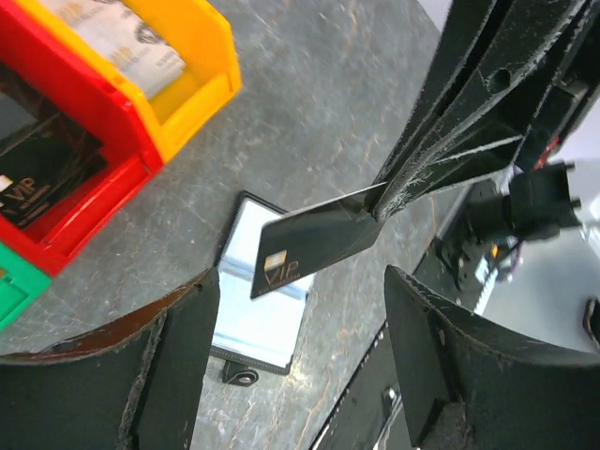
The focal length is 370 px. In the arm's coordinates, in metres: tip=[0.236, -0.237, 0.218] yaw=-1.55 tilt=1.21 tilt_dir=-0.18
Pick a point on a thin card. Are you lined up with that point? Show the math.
Thin card: pixel (320, 234)
Going straight down, the gripper lands at: (273, 282)
Gap right in the image ≈ 0.015 m
Gap up in the image ≈ 0.022 m
Image right, in the arm's axes = (cos(yaw), sin(yaw)) = (cos(-1.55), sin(-1.55)) = (0.021, -1.000)
Image up, in the arm's axes = (-sin(yaw), cos(yaw)) = (1.000, 0.021)
Move = gap right × image right + gap up × image up = 0.015 × (0.021, -1.000) + 0.022 × (1.000, 0.021) = (0.022, -0.015) m
New position = tip + move = (0.236, -0.237) + (0.022, -0.015) = (0.258, -0.252) m
Distance to move = √(0.022² + (-0.015)²) = 0.027 m
Lined up (within 0.02 m)? 0.027 ≥ 0.02, so no
